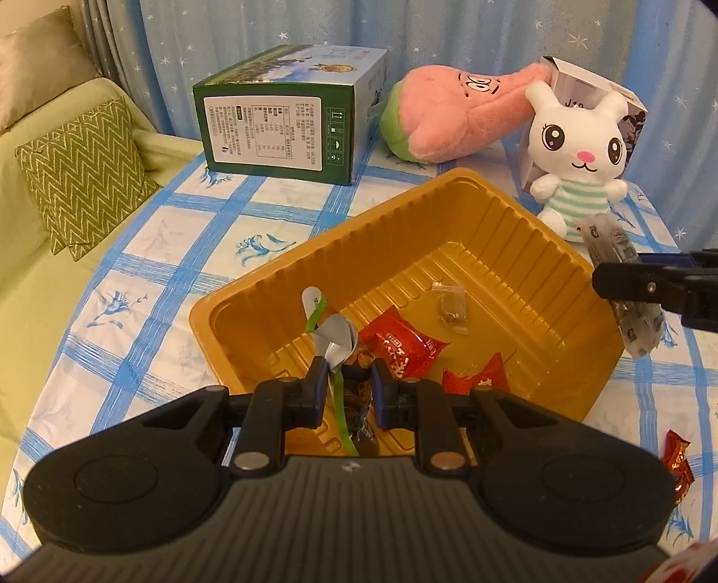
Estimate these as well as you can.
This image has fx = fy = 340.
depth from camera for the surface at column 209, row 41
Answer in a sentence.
It's roughly 27.7 in from the lens.
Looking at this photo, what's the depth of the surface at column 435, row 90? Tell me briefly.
Roughly 14.1 in from the viewpoint.
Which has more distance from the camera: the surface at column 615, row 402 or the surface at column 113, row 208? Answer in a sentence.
The surface at column 113, row 208 is the more distant one.
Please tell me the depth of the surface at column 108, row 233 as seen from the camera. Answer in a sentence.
The depth is 32.7 in.
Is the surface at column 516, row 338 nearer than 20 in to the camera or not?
yes
